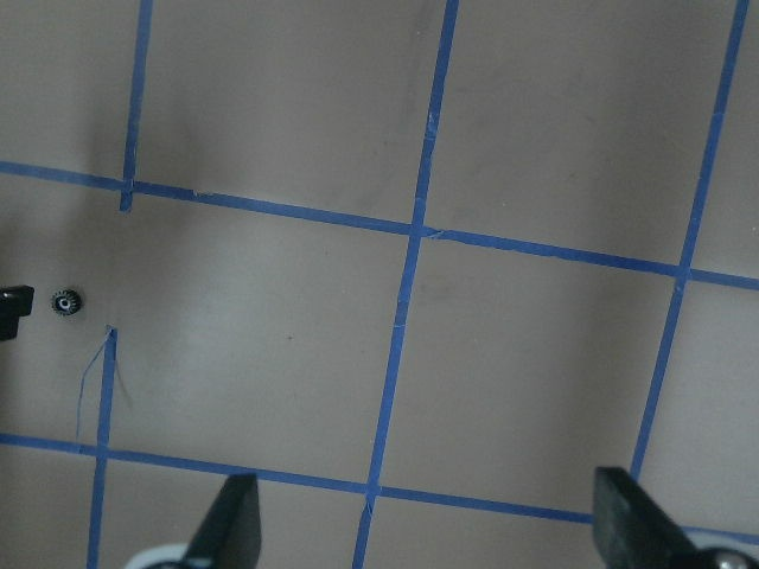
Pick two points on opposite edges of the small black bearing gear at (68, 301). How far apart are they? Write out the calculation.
Physical span ≈ 2.5 cm
Opposite edges: (52, 306), (81, 298)
Span in the image = sqrt((81 - 52)^2 + (306 - 298)^2) = 30 px
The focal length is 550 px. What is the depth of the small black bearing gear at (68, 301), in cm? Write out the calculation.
Depth = focal length * physical span / span in the image = 550 * 2.5 / 30 = 45.8 cm
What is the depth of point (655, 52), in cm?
45.5
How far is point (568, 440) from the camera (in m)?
0.503
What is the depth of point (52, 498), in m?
0.501
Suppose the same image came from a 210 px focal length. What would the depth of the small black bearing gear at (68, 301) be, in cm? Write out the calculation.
Depth = focal length * physical span / span in the image = 210 * 2.5 / 30 = 17.5 cm
